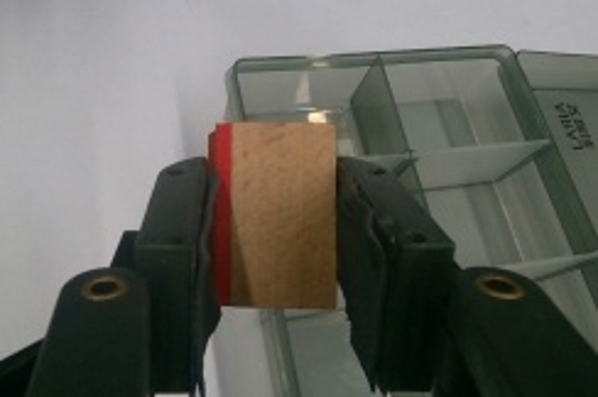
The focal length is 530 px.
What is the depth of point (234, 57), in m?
0.27
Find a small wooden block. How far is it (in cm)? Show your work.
Position in the image: (273, 160)
Endpoints: (273, 123), (273, 307)
Span in pixels = 307 - 123 = 184 px
Physical span: about 2.9 cm
Depth = focal length * physical span / span in pixels = 530 * 2.9 / 184 = 8.4 cm
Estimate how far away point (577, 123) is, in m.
0.26
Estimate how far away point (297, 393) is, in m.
0.17
